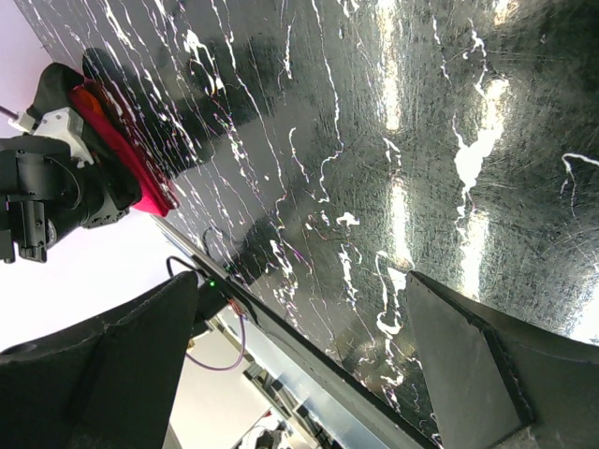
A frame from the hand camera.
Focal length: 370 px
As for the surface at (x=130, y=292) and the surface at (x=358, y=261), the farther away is the surface at (x=130, y=292).
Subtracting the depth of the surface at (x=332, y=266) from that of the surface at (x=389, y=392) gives 9.0 cm.
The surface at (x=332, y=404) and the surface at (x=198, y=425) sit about 228.8 cm from each other.
